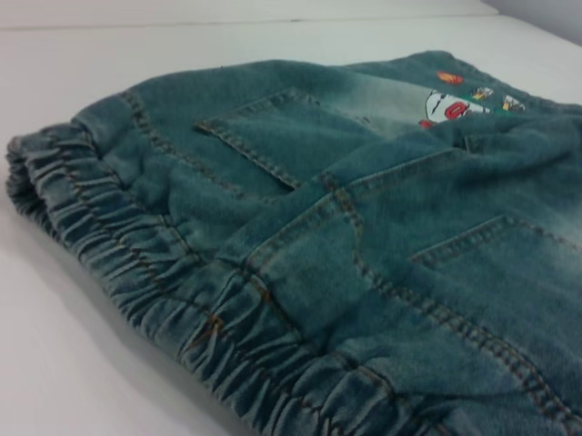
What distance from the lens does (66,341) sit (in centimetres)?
21.8

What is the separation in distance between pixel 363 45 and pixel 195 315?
18.03 inches

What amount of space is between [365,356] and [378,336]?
0.016 metres

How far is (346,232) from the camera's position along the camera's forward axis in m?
0.298

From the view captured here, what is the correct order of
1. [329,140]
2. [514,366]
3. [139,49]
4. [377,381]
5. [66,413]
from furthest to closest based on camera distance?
[139,49], [329,140], [514,366], [377,381], [66,413]

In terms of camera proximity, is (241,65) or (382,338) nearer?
(382,338)

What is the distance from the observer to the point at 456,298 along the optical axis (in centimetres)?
28.5

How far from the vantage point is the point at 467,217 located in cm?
35.2

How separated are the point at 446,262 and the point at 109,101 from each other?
0.208 m

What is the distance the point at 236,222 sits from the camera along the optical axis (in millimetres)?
283

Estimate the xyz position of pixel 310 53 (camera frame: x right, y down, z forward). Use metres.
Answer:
(0.025, -0.165, 0.545)

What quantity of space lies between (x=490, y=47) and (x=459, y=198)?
0.443 metres

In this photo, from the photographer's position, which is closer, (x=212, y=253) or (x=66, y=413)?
(x=66, y=413)

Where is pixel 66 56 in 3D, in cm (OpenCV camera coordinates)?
(-16.0, -12.1, 41.2)

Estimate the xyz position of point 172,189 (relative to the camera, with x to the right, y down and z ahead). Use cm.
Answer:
(-5.8, -1.6, 28.7)

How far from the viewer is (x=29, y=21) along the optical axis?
0.448 m

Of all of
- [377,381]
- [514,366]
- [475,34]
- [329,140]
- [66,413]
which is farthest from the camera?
[475,34]

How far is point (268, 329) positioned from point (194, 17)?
0.407 m

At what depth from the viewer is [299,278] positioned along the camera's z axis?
258 millimetres

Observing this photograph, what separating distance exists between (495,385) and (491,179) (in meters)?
0.186

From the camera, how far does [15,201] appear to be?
26.6 centimetres

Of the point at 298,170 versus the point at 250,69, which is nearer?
the point at 298,170

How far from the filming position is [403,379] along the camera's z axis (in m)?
0.229
